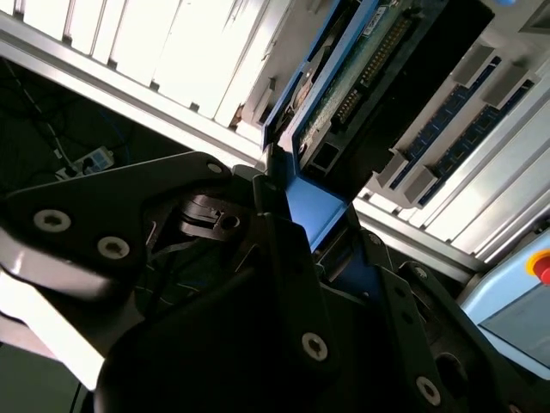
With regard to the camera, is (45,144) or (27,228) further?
(45,144)

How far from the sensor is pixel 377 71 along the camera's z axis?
11.1cm

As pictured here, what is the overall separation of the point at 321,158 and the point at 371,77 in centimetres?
3.2

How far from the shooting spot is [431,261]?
0.41 metres

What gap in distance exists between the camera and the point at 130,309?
2.73 inches

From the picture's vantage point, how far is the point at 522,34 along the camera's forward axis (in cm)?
27.0

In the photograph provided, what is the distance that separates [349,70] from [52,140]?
53.40 inches

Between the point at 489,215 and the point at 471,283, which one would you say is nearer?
the point at 489,215

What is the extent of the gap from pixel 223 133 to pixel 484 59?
230 millimetres

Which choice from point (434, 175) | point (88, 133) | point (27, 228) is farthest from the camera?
point (88, 133)

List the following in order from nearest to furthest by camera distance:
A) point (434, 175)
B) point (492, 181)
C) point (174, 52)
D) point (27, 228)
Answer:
point (27, 228)
point (174, 52)
point (434, 175)
point (492, 181)

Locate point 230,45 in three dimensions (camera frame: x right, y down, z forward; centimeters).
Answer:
(-3.7, -13.6, 28.9)

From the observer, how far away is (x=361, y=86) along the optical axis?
11.5cm

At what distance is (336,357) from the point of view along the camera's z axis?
0.214ft

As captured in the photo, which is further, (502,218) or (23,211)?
(502,218)

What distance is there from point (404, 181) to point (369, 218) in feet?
0.19

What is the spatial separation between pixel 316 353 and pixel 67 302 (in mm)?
49

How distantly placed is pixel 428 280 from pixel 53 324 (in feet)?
0.36

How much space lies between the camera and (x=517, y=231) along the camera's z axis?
382mm

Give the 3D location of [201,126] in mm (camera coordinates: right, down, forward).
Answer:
(-69, -76, 326)

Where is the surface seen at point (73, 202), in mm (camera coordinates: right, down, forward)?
(-43, 0, 73)

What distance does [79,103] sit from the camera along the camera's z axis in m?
1.14

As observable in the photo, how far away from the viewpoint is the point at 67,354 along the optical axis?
0.07 m
